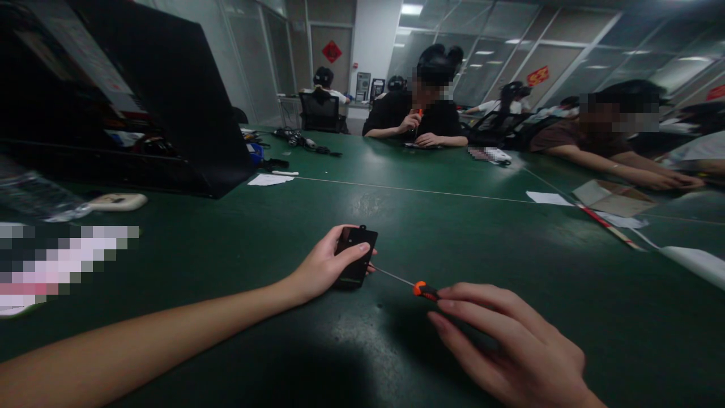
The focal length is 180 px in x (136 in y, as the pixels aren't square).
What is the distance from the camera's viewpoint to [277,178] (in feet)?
1.73

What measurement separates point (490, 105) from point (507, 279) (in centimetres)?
286.2

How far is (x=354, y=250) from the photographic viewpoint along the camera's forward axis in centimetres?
23.6

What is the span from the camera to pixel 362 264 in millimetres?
246

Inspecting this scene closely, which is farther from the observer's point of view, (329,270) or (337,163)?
(337,163)

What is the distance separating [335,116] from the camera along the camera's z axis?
2.18 metres

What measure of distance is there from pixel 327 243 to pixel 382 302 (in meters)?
0.14

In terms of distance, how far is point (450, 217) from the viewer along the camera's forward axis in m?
0.42

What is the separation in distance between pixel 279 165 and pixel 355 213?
36.0 centimetres

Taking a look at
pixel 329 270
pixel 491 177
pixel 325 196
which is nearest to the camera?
pixel 329 270

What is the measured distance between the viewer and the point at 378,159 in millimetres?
720

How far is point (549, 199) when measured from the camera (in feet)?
1.78

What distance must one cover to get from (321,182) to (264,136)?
1.718 feet

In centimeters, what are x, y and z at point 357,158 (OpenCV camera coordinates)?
(1.2, -24.5, 71.5)

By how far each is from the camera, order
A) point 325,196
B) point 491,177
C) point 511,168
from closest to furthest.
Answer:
1. point 325,196
2. point 491,177
3. point 511,168

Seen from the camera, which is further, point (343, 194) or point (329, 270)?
point (343, 194)

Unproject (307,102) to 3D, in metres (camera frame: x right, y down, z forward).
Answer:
(-0.540, -1.576, 2.081)

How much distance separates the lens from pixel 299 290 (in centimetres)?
20.7

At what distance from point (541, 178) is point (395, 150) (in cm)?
58.8

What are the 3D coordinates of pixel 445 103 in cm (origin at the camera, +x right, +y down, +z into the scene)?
(48.8, -71.4, 95.8)

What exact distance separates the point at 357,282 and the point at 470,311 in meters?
0.14

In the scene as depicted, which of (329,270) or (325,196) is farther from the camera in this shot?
(325,196)

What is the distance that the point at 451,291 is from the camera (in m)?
0.15
